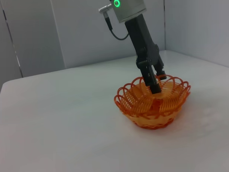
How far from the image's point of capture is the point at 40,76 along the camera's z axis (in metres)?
0.755

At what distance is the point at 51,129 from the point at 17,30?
74.4 centimetres

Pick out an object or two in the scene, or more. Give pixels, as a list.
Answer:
- basket (153, 110)

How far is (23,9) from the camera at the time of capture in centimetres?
99.2

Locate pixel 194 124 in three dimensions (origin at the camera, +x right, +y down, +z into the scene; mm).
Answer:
(131, 63, 373)

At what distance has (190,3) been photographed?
715mm

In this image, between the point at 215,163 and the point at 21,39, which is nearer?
the point at 215,163

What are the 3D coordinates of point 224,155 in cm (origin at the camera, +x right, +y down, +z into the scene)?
(14.3, 9.1, 29.5)

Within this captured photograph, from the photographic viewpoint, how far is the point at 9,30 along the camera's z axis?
1.005 meters

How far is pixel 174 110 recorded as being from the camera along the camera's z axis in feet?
1.196

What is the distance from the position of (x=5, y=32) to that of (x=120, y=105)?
0.828m

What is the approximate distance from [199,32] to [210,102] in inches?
13.50

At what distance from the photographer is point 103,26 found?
81.2 cm

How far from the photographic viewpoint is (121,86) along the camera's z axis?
0.579m

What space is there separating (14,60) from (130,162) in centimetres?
91.9

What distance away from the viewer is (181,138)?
34.1 cm

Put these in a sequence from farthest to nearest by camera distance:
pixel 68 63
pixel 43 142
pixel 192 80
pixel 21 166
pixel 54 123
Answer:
1. pixel 68 63
2. pixel 192 80
3. pixel 54 123
4. pixel 43 142
5. pixel 21 166

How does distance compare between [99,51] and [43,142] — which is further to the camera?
[99,51]
